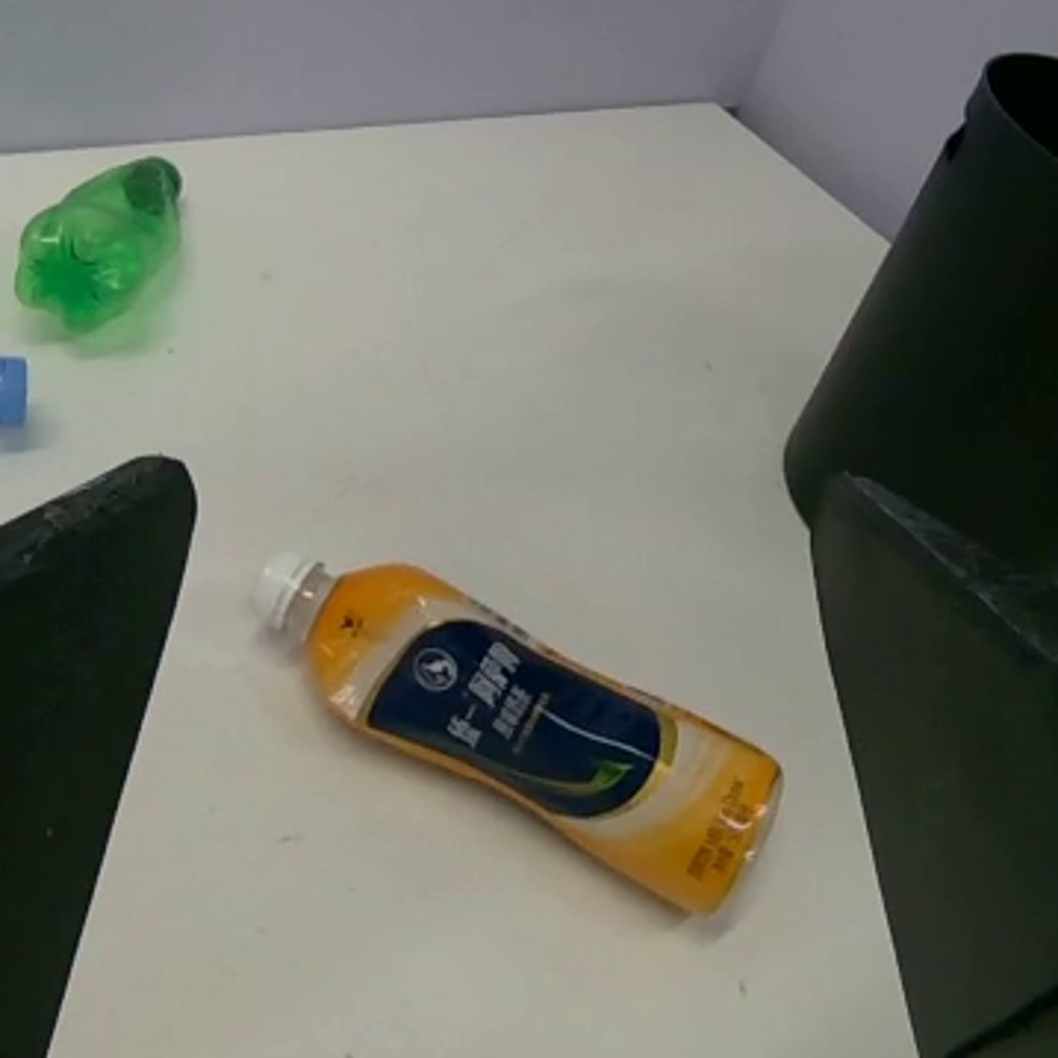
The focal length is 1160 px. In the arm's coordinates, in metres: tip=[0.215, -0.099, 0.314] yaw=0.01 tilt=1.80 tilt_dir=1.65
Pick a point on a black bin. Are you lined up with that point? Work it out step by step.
Black bin: at (1047, 355)
Going straight down, the gripper lands: below the image
Gap right in the image: about 0.281 m
Gap up in the image: about 0.311 m
Image right, in the arm's axes = (cos(yaw), sin(yaw)) = (cos(0.01), sin(0.01)) = (1.000, 0.010)
Image up, in the arm's axes = (-sin(yaw), cos(yaw)) = (-0.010, 1.000)
Move = gap right * image right + gap up * image up = 0.281 * (1.000, 0.010) + 0.311 * (-0.010, 1.000) = (0.278, 0.314) m
Goal = tip + move = (0.215, -0.099) + (0.278, 0.314) = (0.493, 0.215) m
Length of the move = sqrt(0.278^2 + 0.314^2) = 0.419 m
Lined up (within 0.02 m)? 0.419 >= 0.02, so no
